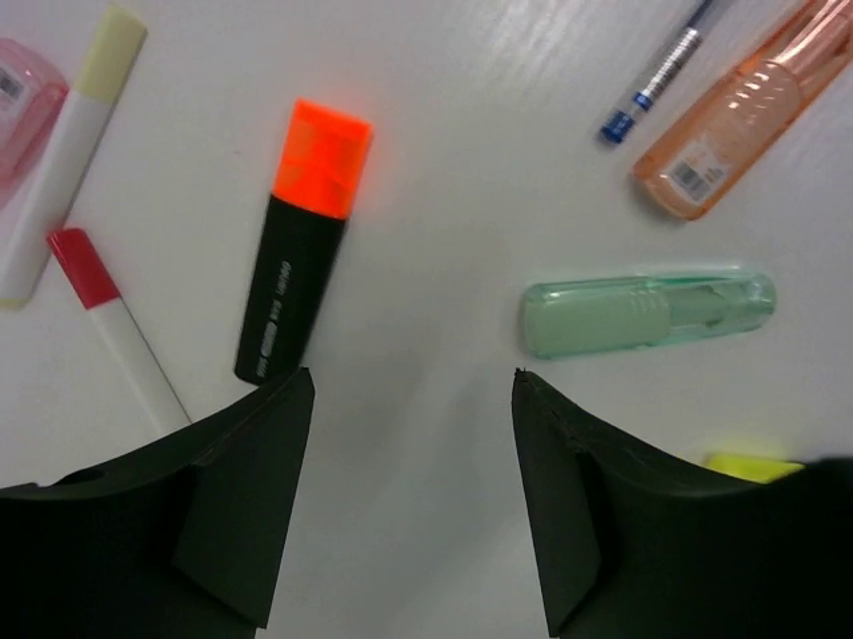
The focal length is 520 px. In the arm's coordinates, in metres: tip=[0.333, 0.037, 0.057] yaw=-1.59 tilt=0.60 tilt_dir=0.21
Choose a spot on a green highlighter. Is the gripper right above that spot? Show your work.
Green highlighter: at (593, 316)
Going straight down, the gripper lands at: (433, 331)
Gap right in the image ≈ 0.057 m
Gap up in the image ≈ 0.010 m
Image right, in the arm's axes = (cos(yaw), sin(yaw)) = (cos(-1.59), sin(-1.59)) = (-0.019, -1.000)
Image up, in the arm's axes = (-sin(yaw), cos(yaw)) = (1.000, -0.019)
Move = gap right × image right + gap up × image up = 0.057 × (-0.019, -1.000) + 0.010 × (1.000, -0.019) = (0.009, -0.057) m
Target = tip + move = (0.333, 0.037) + (0.009, -0.057) = (0.342, -0.020) m
Length of the move = √(0.009² + (-0.057)²) = 0.058 m
Lined up (within 0.02 m)? 0.058 ≥ 0.02, so no
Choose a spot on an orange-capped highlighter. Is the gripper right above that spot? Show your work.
Orange-capped highlighter: at (327, 145)
Going straight down, the gripper lands at: (433, 331)
Gap right in the image ≈ -0.032 m
Gap up in the image ≈ 0.066 m
Image right, in the arm's axes = (cos(yaw), sin(yaw)) = (cos(-1.59), sin(-1.59)) = (-0.019, -1.000)
Image up, in the arm's axes = (-sin(yaw), cos(yaw)) = (1.000, -0.019)
Move = gap right × image right + gap up × image up = -0.032 × (-0.019, -1.000) + 0.066 × (1.000, -0.019) = (0.067, 0.031) m
Target = tip + move = (0.333, 0.037) + (0.067, 0.031) = (0.400, 0.068) m
Length of the move = √(0.067² + 0.031²) = 0.074 m
Lined up (within 0.02 m)? 0.074 ≥ 0.02, so no
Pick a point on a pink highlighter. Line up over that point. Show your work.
Pink highlighter: at (33, 89)
Going straight down, the gripper lands at: (433, 331)
Gap right in the image ≈ -0.131 m
Gap up in the image ≈ 0.086 m
Image right, in the arm's axes = (cos(yaw), sin(yaw)) = (cos(-1.59), sin(-1.59)) = (-0.019, -1.000)
Image up, in the arm's axes = (-sin(yaw), cos(yaw)) = (1.000, -0.019)
Move = gap right × image right + gap up × image up = -0.131 × (-0.019, -1.000) + 0.086 × (1.000, -0.019) = (0.088, 0.129) m
Target = tip + move = (0.333, 0.037) + (0.088, 0.129) = (0.421, 0.166) m
Length of the move = √(0.088² + 0.129²) = 0.156 m
Lined up before moving (within 0.02 m)? 0.156 ≥ 0.02, so no
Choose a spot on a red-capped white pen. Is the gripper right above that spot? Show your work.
Red-capped white pen: at (72, 246)
Going straight down, the gripper lands at: (433, 331)
Gap right in the image ≈ -0.133 m
Gap up in the image ≈ 0.032 m
Image right, in the arm's axes = (cos(yaw), sin(yaw)) = (cos(-1.59), sin(-1.59)) = (-0.019, -1.000)
Image up, in the arm's axes = (-sin(yaw), cos(yaw)) = (1.000, -0.019)
Move = gap right × image right + gap up × image up = -0.133 × (-0.019, -1.000) + 0.032 × (1.000, -0.019) = (0.035, 0.132) m
Target = tip + move = (0.333, 0.037) + (0.035, 0.132) = (0.368, 0.169) m
Length of the move = √(0.035² + 0.132²) = 0.137 m
Lined up (within 0.02 m)? 0.137 ≥ 0.02, so no
